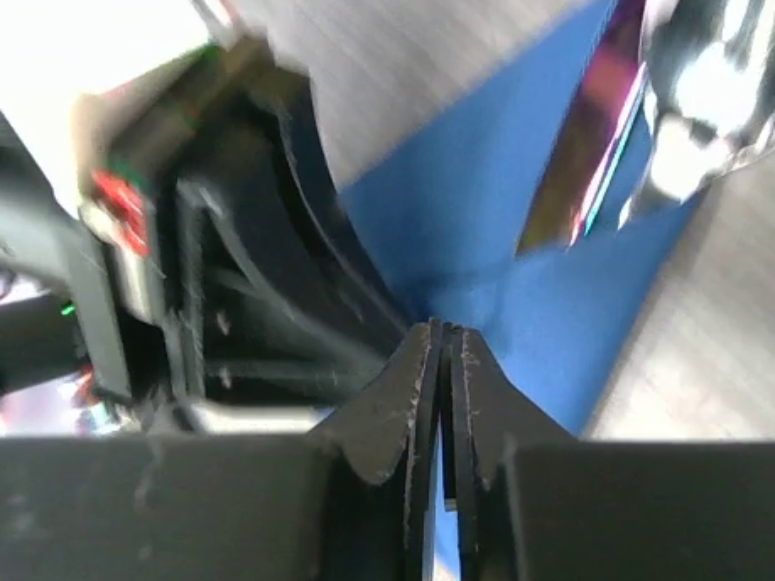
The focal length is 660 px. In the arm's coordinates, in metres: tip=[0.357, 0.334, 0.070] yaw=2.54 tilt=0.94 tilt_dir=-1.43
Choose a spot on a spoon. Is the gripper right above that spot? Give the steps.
Spoon: at (728, 32)
Where the gripper would land: (578, 292)
Offset right in the image ≈ 0.038 m
Offset up in the image ≈ 0.068 m
Image right, in the arm's axes = (cos(yaw), sin(yaw)) = (cos(2.54), sin(2.54)) = (-0.824, 0.566)
Image up, in the arm's axes = (-sin(yaw), cos(yaw)) = (-0.566, -0.824)
Move = offset right × image right + offset up × image up = 0.038 × (-0.824, 0.566) + 0.068 × (-0.566, -0.824) = (-0.070, -0.035) m
New position = tip + move = (0.357, 0.334) + (-0.070, -0.035) = (0.287, 0.299) m
Length of the move = √((-0.070)² + (-0.035)²) = 0.078 m
Lined up (within 0.02 m)? 0.078 ≥ 0.02, so no
